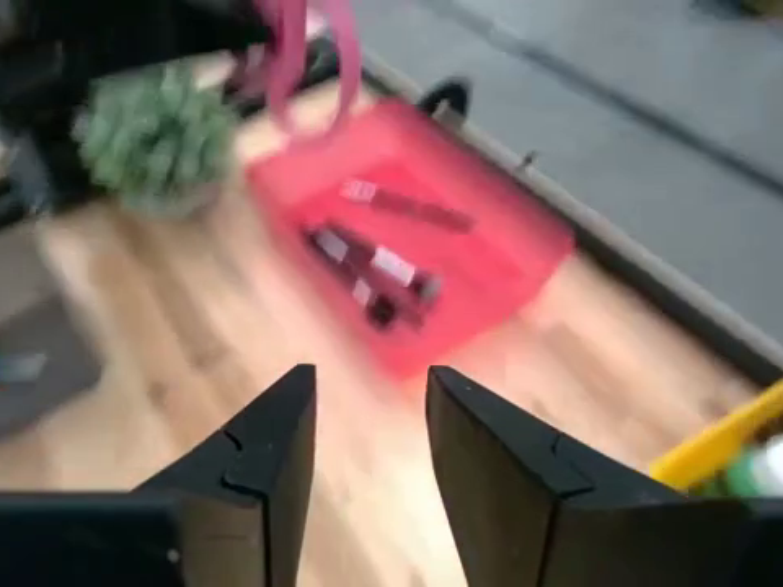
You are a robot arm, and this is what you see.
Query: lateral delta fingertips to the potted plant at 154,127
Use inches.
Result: left: 6.4
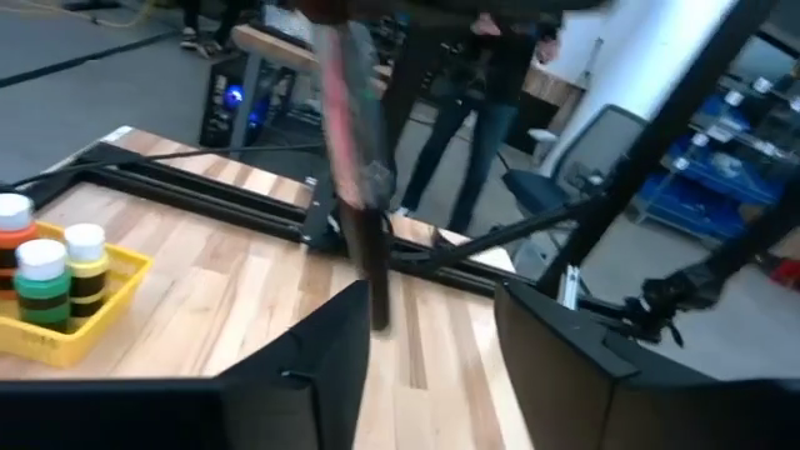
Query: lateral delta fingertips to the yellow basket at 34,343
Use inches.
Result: left: 12.1
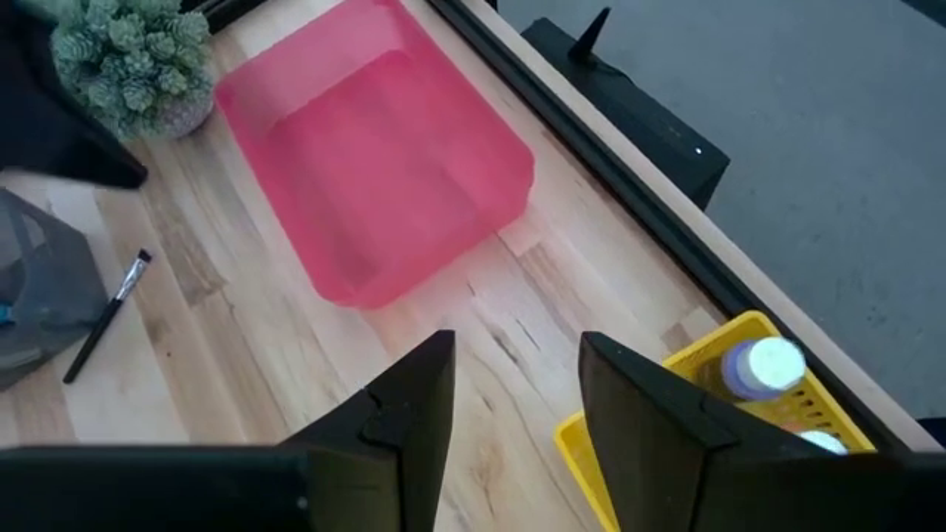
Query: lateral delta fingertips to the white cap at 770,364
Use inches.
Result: right: 5.7
